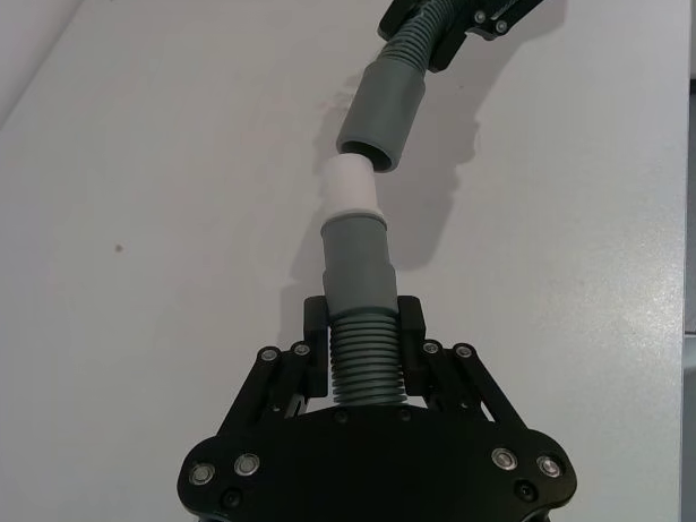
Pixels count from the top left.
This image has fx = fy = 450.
range the collar at pixel (381, 117) to the spot at (295, 511): 14.7 cm.
range to the spot at (24, 122): 39.6 cm.
